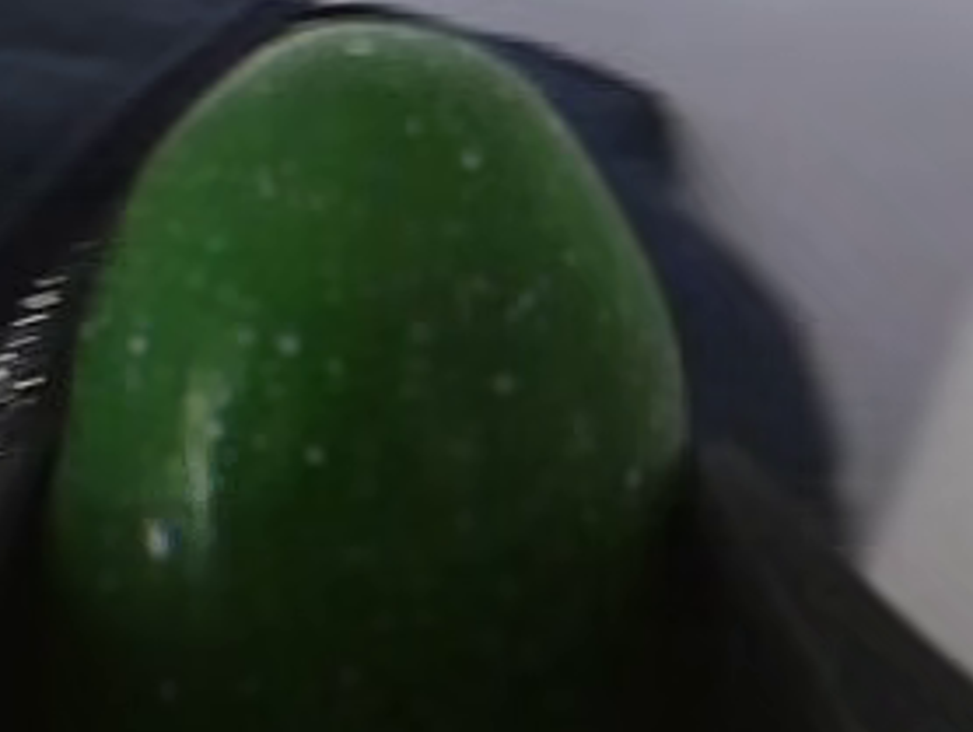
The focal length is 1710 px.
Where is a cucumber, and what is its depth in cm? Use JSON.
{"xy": [372, 376], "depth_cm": 9.5}
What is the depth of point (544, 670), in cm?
9.8
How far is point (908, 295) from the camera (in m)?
0.30
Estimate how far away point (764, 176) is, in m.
0.32
